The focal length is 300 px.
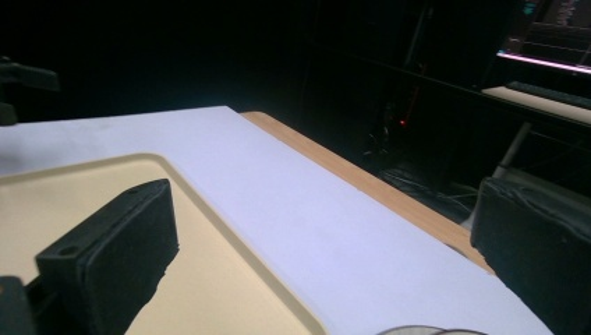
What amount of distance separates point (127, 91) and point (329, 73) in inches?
40.38

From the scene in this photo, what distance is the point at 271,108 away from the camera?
1339 millimetres

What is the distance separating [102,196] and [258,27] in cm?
92.2

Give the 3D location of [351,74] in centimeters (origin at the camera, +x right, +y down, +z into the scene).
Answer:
(29.7, -48.2, 155.5)

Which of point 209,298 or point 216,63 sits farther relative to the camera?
point 216,63

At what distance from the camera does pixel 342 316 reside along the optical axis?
0.273 meters

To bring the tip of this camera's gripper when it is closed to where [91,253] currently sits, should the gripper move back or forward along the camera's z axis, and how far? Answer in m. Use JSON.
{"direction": "back", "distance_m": 0.057}

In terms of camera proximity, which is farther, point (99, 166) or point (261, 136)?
point (261, 136)

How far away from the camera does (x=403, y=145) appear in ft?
6.734

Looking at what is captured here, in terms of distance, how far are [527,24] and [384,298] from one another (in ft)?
4.847

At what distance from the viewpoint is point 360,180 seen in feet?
1.758

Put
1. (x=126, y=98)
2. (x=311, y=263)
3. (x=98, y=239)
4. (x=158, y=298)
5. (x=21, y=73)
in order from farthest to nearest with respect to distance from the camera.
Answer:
(x=126, y=98)
(x=21, y=73)
(x=311, y=263)
(x=158, y=298)
(x=98, y=239)

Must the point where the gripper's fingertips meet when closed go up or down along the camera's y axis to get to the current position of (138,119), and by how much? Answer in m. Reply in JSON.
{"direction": "up", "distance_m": 0.101}

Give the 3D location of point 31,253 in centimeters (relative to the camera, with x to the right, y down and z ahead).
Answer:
(-24.0, 7.7, 27.5)

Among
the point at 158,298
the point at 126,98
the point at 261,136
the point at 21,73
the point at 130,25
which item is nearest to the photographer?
the point at 158,298

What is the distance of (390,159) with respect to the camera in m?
2.051

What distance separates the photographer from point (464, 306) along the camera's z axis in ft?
0.994

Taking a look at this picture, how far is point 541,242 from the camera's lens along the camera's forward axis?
0.218 feet

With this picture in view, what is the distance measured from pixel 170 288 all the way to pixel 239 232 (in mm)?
99

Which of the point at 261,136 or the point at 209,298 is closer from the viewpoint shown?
the point at 209,298

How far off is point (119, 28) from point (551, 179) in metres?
1.663

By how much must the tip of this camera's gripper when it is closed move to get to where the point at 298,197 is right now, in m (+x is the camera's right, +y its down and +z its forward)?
(-0.002, 0.033, 0.315)

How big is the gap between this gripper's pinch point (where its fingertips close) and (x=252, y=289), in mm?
203

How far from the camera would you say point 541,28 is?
47.95 inches

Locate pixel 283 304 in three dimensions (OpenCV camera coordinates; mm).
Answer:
(-10, 122, 271)

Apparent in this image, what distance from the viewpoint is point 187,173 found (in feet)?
1.430

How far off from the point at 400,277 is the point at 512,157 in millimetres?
1329
